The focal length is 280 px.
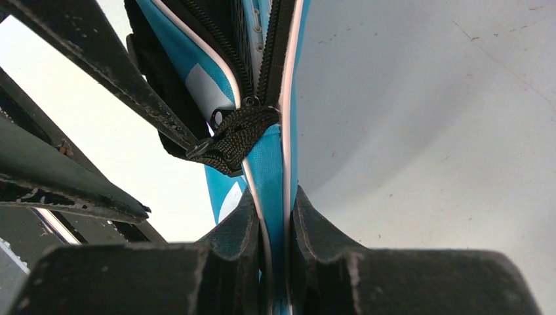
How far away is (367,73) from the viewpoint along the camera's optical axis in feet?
0.979

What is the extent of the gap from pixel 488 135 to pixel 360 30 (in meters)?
0.173

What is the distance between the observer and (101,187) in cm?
9.5

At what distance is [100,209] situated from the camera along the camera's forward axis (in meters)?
0.092

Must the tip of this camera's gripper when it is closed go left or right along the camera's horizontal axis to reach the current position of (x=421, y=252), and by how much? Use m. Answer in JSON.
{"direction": "right", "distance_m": 0.019}

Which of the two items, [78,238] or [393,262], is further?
[78,238]

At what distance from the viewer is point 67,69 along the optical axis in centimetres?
33.1

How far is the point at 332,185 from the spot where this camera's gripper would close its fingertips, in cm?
17.0

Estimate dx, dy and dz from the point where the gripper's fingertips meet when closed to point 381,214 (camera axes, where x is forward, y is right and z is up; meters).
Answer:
(0.155, 0.110, -0.044)

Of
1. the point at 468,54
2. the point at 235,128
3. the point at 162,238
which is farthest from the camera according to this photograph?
the point at 162,238

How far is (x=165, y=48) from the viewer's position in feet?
0.364

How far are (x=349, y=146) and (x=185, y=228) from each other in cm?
20.9

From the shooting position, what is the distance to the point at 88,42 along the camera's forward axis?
7.1 centimetres

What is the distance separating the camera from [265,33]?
102 millimetres

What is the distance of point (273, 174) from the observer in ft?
0.323

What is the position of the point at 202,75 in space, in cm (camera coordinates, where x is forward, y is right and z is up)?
(10.9, -3.0, 3.2)

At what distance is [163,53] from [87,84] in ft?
0.942

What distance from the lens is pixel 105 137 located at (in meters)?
0.332

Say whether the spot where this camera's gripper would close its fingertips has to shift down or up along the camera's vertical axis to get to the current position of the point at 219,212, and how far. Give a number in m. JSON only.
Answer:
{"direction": "down", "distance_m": 0.019}

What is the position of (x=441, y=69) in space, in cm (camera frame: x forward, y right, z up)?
(29.1, 16.7, 9.2)

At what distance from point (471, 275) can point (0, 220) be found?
1.601 ft

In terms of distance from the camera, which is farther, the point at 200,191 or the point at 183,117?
the point at 200,191

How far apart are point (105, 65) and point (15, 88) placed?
0.388 metres

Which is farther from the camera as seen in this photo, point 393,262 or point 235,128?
point 235,128

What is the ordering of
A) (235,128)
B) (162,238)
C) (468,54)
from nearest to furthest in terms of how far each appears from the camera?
(235,128)
(468,54)
(162,238)

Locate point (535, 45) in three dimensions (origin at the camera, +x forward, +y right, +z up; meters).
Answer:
(0.282, 0.256, 0.113)

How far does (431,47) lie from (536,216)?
0.676ft
